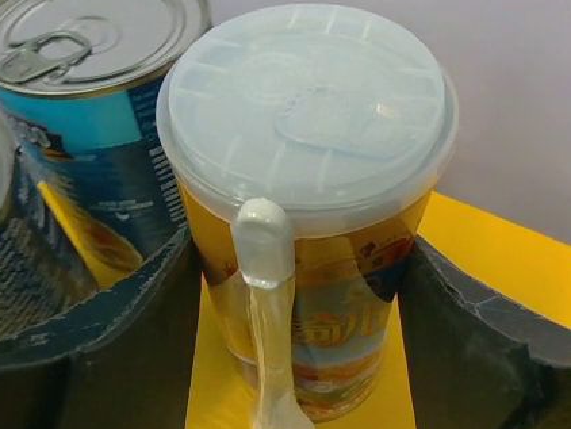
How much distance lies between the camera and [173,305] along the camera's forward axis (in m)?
0.112

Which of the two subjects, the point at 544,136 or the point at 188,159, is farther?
the point at 544,136

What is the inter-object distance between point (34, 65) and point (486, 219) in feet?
0.699

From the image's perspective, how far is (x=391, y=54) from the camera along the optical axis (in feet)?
0.385

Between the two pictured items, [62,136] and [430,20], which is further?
[430,20]

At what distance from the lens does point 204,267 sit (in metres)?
0.138

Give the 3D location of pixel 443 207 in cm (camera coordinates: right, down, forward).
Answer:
(8.2, -0.4, 27.0)

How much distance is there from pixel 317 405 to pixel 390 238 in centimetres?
9.8

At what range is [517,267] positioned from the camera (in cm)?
24.7

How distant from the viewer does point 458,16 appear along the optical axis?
31.7 centimetres

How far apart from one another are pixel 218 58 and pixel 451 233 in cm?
17.8

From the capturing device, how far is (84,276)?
196mm

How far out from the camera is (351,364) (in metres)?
0.161

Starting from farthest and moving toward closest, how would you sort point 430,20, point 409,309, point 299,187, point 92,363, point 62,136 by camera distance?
point 430,20 > point 62,136 > point 409,309 > point 299,187 > point 92,363

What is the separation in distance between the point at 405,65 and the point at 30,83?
126mm

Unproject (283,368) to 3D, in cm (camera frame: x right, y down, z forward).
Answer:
(0.0, 3.9, 13.5)

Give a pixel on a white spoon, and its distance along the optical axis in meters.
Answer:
[265,252], 0.100 meters

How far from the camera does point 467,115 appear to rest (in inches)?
14.36
